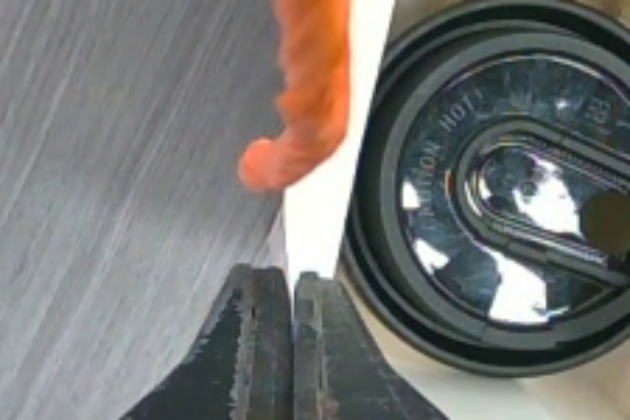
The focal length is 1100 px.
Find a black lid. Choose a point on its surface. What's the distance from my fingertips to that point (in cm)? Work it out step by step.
Where the fingertips would meet: pixel (288, 292), depth ≈ 14.9 cm
Black lid: pixel (525, 214), depth ≈ 30.5 cm
Forward = object depth - fingertip depth = 30.5 - 14.9 = 15.6 cm
Right of the fingertips ≈ 6.2 cm
Down from the fingertips ≈ -0.2 cm
Total distance = √(forward² + right² + down²) = √(15.6² + 6.2² + (-0.2)²) = 16.8 cm
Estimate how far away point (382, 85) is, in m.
0.299
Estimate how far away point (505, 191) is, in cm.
30.3
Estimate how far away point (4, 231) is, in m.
0.377
